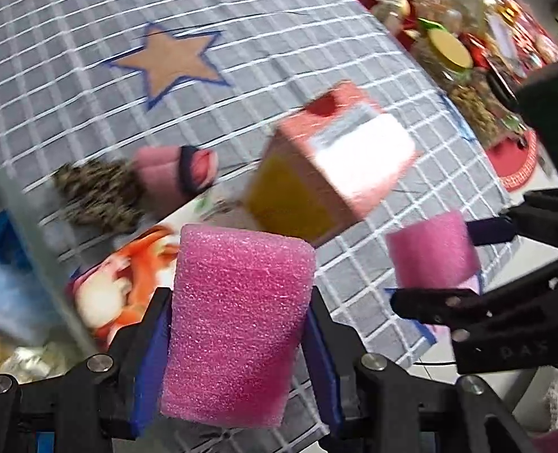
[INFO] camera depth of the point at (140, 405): 6.7 cm
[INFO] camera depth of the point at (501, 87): 56.9 cm
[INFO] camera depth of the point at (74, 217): 30.4 cm
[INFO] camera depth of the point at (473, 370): 13.1 cm
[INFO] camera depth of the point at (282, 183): 24.7 cm
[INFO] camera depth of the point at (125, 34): 40.7 cm
